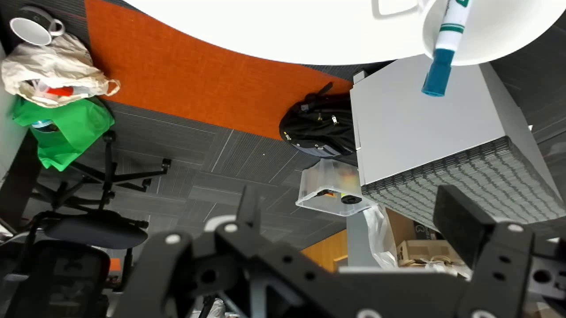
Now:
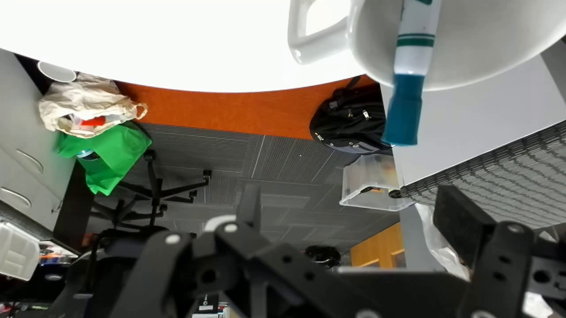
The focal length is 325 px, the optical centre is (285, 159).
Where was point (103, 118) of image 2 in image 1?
[71, 89]
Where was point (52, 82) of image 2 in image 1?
[20, 43]
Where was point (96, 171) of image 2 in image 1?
[51, 145]
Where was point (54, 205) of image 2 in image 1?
[1, 174]
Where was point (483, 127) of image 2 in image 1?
[436, 138]
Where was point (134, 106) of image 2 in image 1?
[106, 81]
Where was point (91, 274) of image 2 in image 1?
[26, 257]
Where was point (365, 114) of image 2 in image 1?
[333, 119]
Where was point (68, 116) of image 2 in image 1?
[30, 82]
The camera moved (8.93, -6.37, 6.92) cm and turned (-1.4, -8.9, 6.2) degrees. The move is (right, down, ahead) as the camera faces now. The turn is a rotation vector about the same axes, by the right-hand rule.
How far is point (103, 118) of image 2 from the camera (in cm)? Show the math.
In image 1: (71, 89)
Lens distortion: small
Corrected for the turn = (71, 89) rotated by (1.4, 8.9, -6.2) degrees = (130, 106)
Shift in x = 130 - 103 = 27 px
Pixels from centre = 130 - 285 = -155 px
Depth = (focal length * move right - pixels from centre * move ahead) / shift = (325 * 8.93 - (-155) * 6.92) / 27 = (2902.25 - (-1072.6)) / 27 = 3974.85 / 27 = 147.2 cm
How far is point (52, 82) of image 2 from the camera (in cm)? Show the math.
In image 1: (20, 43)
Lens distortion: small
Corrected for the turn = (20, 43) rotated by (1.4, 8.9, -6.2) degrees = (84, 71)
Shift in x = 84 - 52 = 32 px
Pixels from centre = 84 - 285 = -201 px
Depth = (focal length * move right - pixels from centre * move ahead) / shift = (325 * 8.93 - (-201) * 6.92) / 32 = (2902.25 - (-1390.92)) / 32 = 4293.17 / 32 = 134.2 cm
